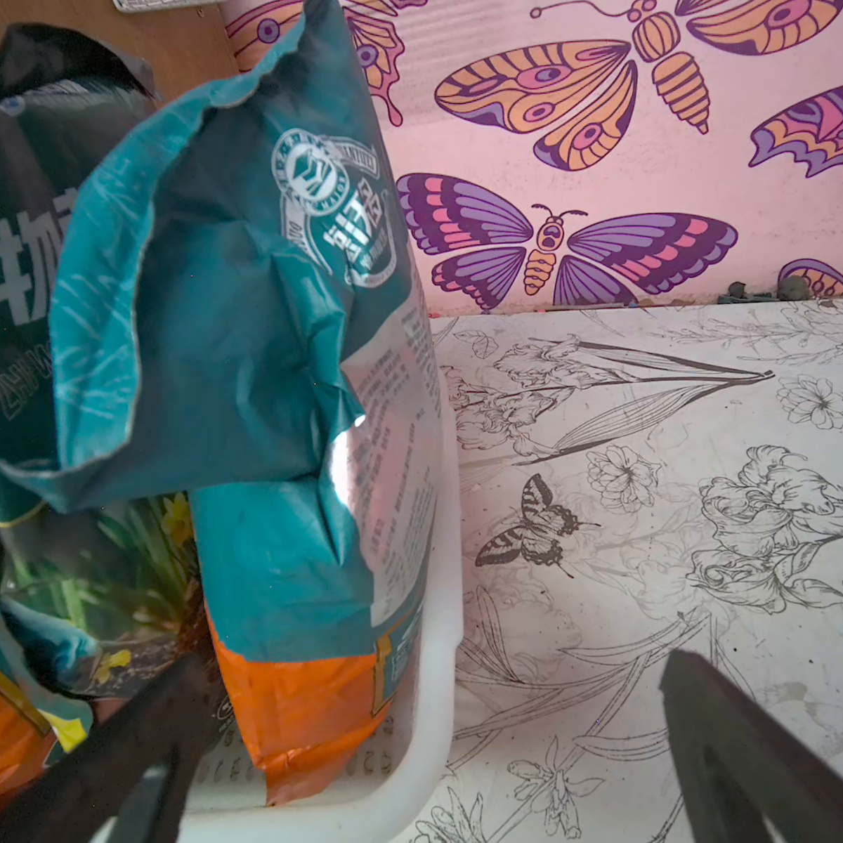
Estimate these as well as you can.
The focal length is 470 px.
In gripper coordinates, the vertical delta from the gripper's pointing axis to the white plastic basket located at <371, 803> is 91mm down.
Counting only the direction the gripper points, the white plastic basket located at <371, 803> is ahead of the jaw tips by 24mm.
Measured sideways from the fingers, the position of the white plastic basket located at <371, 803> is 22mm to the left.
